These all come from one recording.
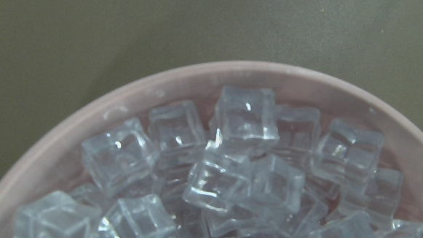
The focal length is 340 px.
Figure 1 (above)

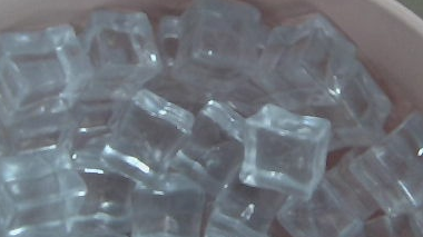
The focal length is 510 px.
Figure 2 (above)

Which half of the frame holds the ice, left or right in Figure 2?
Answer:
right
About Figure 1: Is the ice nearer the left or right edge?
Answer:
left
